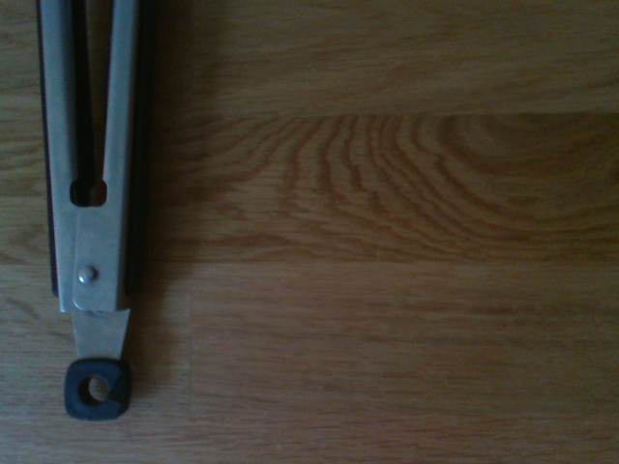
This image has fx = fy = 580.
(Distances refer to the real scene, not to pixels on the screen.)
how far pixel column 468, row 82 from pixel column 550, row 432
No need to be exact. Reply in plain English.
It's about 12 centimetres.
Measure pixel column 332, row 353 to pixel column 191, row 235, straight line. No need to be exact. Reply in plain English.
Around 6 centimetres, point to point.
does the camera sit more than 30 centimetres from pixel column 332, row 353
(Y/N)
N
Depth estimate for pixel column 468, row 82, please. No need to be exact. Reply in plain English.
It's roughly 20 centimetres from the lens.
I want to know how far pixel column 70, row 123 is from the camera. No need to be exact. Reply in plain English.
19 centimetres.
